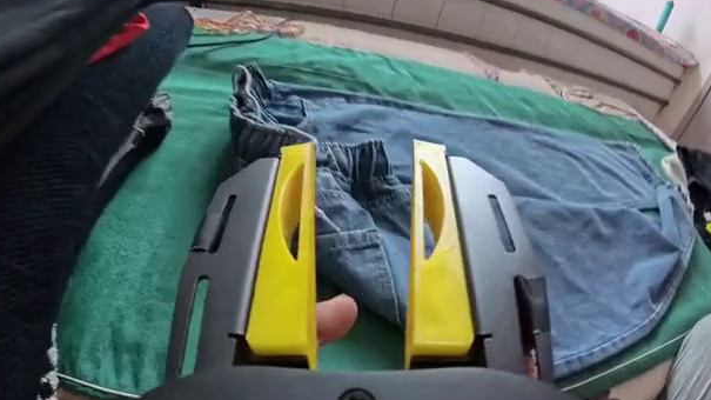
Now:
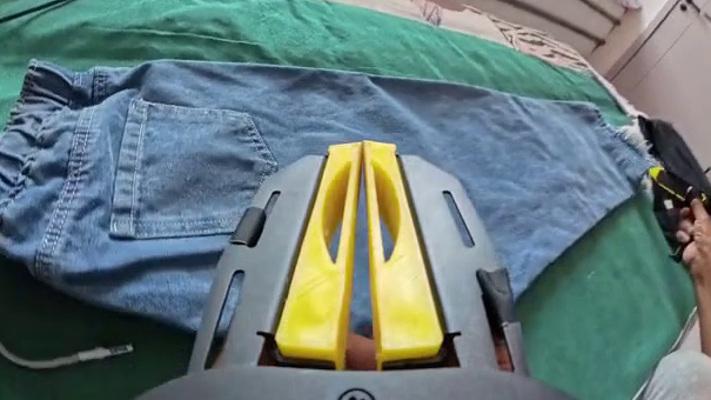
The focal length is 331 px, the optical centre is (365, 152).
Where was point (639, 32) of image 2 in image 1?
[699, 88]
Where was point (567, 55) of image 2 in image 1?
[617, 107]
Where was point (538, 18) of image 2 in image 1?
[599, 83]
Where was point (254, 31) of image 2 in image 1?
[364, 74]
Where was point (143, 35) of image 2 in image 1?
[294, 69]
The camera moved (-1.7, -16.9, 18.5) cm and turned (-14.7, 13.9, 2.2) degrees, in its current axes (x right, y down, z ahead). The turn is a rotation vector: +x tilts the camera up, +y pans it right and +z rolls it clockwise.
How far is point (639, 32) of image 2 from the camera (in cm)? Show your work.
Match in image 1: (699, 88)
Lens distortion: too large to triangulate
Estimated depth: about 192.6 cm
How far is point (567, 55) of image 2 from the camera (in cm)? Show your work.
Match in image 1: (617, 107)
Lens distortion: too large to triangulate
Estimated depth: about 103.8 cm
